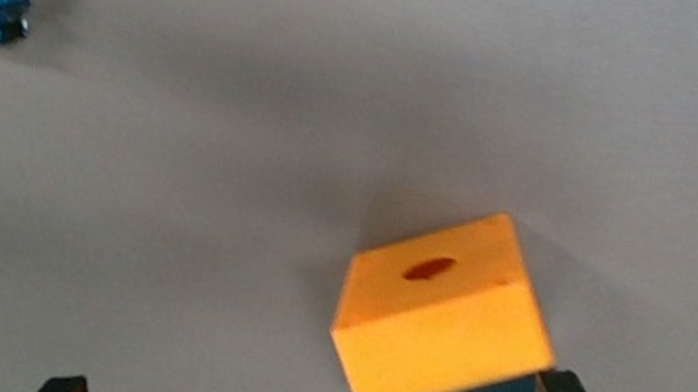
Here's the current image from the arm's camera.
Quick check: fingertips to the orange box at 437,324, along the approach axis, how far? 3.8 in.
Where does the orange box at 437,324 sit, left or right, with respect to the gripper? Right.
